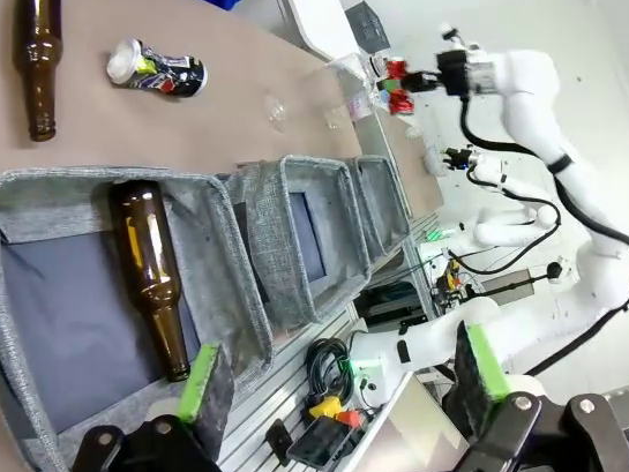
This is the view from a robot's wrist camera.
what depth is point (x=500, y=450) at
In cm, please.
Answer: 7.7 centimetres
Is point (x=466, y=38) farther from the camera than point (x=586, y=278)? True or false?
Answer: True
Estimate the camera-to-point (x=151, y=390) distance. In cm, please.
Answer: 36.8 centimetres
